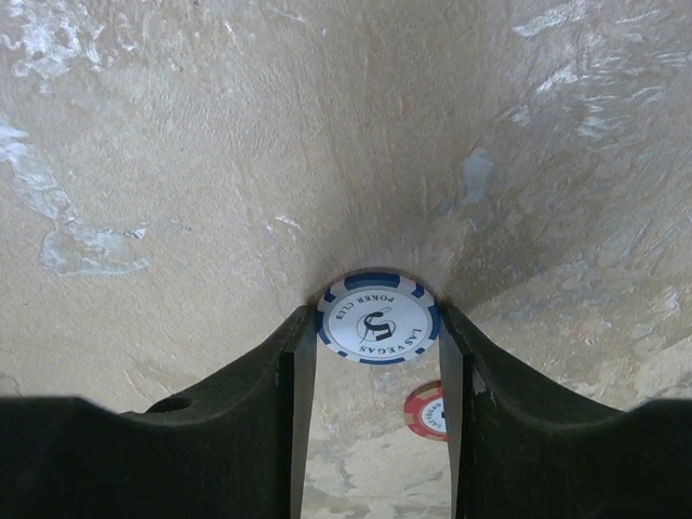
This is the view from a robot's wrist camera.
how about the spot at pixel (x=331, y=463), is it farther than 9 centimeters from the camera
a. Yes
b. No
a. Yes

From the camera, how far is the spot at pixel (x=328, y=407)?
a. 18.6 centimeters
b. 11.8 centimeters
a. 18.6 centimeters

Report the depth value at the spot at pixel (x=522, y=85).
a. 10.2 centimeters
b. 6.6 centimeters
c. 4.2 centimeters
a. 10.2 centimeters

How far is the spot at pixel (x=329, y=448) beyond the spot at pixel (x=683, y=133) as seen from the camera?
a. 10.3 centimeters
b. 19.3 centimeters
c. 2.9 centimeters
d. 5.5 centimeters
a. 10.3 centimeters

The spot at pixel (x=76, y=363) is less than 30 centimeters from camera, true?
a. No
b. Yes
b. Yes

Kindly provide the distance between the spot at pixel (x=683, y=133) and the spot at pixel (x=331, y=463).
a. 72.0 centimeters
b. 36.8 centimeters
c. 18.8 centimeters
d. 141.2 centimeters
c. 18.8 centimeters

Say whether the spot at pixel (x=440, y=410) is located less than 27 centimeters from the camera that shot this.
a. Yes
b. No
a. Yes

